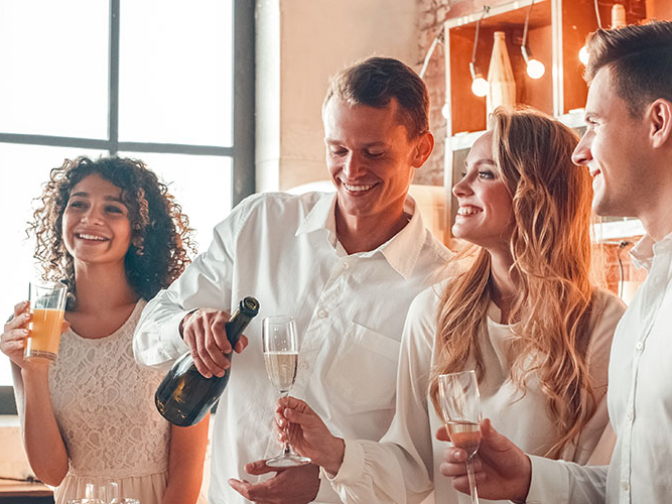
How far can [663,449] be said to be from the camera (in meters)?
1.57

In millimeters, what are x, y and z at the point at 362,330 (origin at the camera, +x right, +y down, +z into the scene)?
(54, 165, 2299)

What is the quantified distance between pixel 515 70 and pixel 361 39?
3.21 ft

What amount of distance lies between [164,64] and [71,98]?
20.1 inches

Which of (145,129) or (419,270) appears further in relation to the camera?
(145,129)

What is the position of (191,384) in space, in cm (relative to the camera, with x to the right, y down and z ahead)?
(-30, 28, 226)

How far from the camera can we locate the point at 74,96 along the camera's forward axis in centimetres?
508

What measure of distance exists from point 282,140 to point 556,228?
3.31 m

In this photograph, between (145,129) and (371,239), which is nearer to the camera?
(371,239)

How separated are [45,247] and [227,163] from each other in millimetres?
2505

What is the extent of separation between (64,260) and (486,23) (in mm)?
2382

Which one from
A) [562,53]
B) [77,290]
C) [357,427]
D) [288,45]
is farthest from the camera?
[288,45]

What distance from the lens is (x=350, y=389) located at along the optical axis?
89.1 inches

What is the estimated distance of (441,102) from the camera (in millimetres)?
5427

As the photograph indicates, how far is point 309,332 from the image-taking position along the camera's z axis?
2354 mm

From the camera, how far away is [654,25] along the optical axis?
5.53 ft

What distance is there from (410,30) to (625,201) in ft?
13.2

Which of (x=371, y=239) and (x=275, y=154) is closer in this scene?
(x=371, y=239)

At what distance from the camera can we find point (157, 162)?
17.3 ft

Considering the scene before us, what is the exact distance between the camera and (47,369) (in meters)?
2.61

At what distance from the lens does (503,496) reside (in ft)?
5.95

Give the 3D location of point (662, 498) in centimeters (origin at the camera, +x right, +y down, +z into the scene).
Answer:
(46, 35, 157)

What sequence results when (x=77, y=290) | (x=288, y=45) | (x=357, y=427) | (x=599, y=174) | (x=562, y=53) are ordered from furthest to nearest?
(x=288, y=45), (x=562, y=53), (x=77, y=290), (x=357, y=427), (x=599, y=174)
